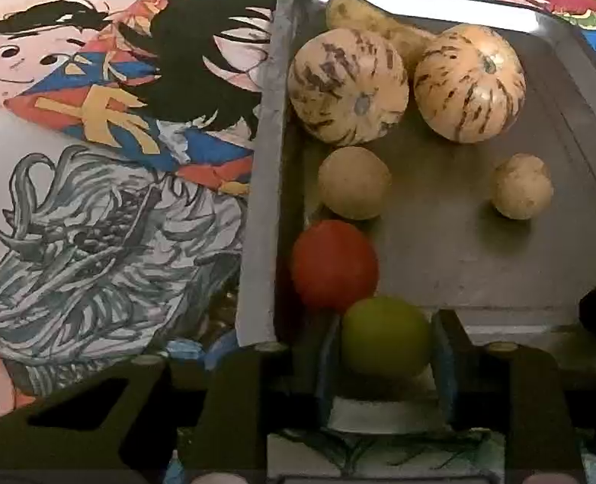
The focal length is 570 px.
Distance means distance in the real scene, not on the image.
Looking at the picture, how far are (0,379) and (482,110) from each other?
8.16 inches

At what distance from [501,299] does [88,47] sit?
234mm

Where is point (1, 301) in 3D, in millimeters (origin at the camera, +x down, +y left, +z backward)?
(21, 97, -165)

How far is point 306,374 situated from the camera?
4.26 inches

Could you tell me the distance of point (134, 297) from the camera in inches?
6.98

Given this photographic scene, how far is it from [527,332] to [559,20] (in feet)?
0.849

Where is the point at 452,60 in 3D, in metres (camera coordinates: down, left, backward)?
(-0.077, -0.064, -0.224)

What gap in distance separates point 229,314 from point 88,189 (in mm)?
76

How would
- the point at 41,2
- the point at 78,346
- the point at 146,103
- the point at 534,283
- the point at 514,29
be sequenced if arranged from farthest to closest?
the point at 514,29 > the point at 41,2 > the point at 146,103 > the point at 534,283 > the point at 78,346

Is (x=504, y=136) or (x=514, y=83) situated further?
(x=504, y=136)

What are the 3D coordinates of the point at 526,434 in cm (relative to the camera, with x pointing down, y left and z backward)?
(2.8, -3.1, -7.2)

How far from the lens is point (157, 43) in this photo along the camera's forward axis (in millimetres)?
285

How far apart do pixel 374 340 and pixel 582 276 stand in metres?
0.110

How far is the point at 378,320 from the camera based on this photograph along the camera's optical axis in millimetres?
147

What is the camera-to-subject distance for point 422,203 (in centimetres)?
22.6

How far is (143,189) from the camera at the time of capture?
20.9cm

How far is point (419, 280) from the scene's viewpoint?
0.651 feet

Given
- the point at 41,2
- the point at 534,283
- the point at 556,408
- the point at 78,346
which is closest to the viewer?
the point at 556,408

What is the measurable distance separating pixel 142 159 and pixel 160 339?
0.081m

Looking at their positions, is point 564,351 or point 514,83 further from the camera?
point 514,83

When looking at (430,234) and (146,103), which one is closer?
(430,234)

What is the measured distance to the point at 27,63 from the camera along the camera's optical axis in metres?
0.262

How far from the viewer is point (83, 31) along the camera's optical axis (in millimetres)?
289
